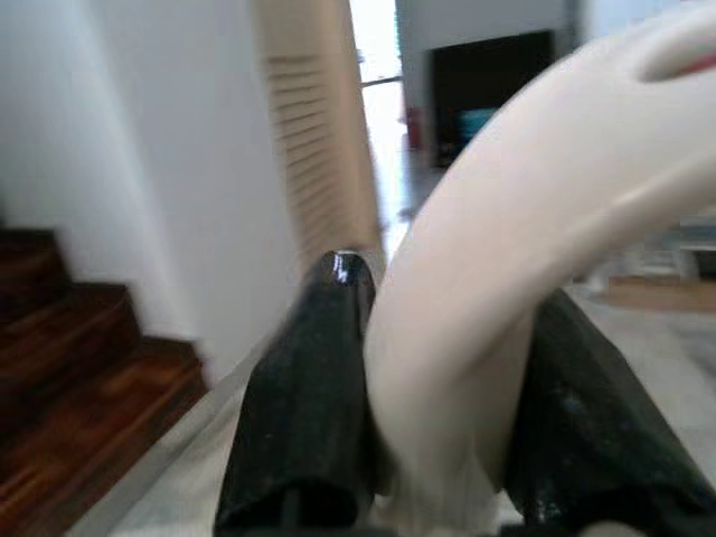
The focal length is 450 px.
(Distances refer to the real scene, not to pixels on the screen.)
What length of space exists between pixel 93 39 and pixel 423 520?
3.372ft

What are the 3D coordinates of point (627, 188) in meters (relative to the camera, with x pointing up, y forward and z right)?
(0.010, 0.064, 0.038)

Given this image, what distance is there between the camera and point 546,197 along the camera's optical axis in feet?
0.235

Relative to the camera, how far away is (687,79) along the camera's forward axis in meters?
0.065

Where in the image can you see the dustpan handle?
(538, 225)

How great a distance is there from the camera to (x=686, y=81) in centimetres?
6.5

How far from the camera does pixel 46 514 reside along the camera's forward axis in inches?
32.33

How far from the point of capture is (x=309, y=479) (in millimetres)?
72

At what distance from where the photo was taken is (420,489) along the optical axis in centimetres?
6.6

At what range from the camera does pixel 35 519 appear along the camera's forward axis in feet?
2.674

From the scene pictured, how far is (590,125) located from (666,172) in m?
0.014

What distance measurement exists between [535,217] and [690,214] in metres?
0.022

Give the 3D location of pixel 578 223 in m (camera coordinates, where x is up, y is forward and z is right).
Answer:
(0.006, 0.067, 0.033)

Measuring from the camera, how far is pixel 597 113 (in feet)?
0.228
